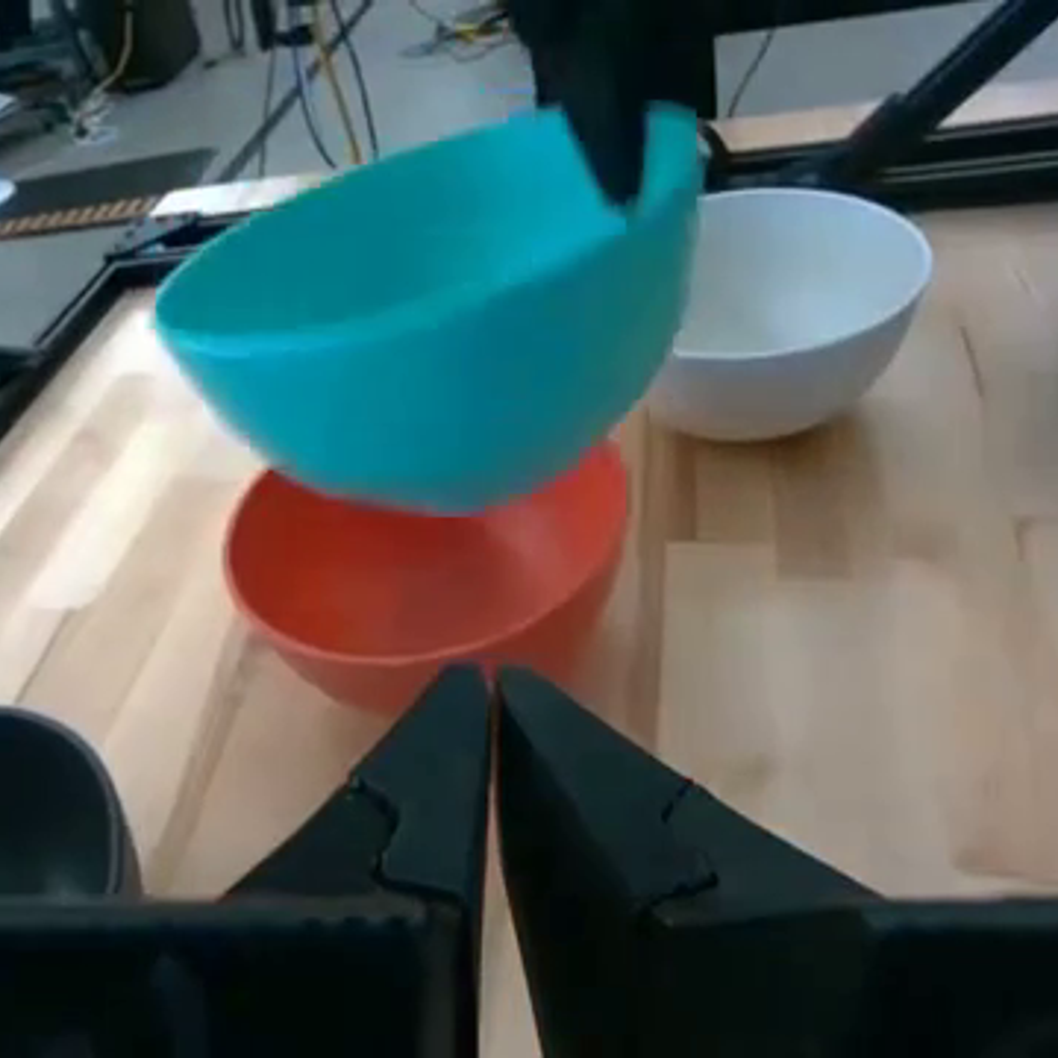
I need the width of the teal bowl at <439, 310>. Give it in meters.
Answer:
About 0.12 meters, judging by the image.
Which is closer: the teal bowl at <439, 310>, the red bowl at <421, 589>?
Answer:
Should be the teal bowl.
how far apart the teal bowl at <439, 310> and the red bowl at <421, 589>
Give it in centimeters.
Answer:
I'd say 21 centimeters.
